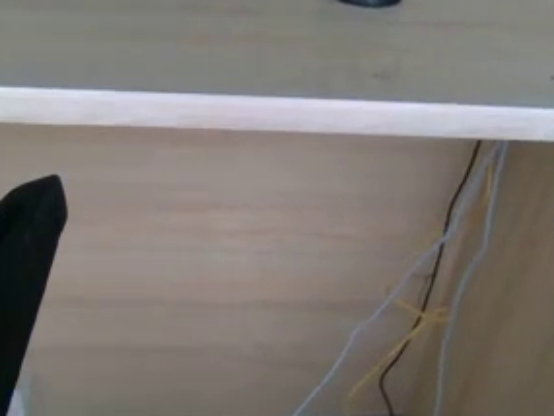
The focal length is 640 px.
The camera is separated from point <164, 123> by 306 mm.
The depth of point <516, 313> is 815 mm.
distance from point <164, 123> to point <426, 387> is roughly 912 mm
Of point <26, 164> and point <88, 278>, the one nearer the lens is point <26, 164>.
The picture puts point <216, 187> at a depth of 850 mm.
